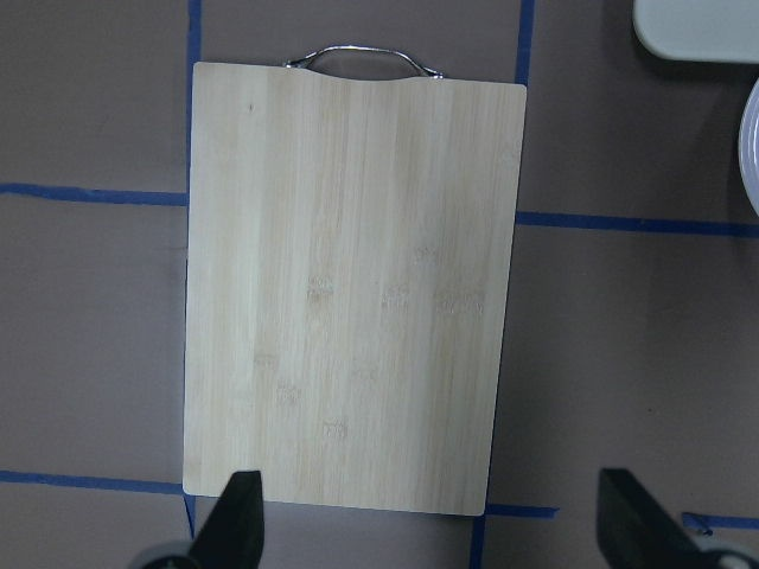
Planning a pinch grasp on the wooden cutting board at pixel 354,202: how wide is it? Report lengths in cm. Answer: About 24.2cm
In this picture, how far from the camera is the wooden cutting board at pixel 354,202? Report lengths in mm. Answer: About 409mm
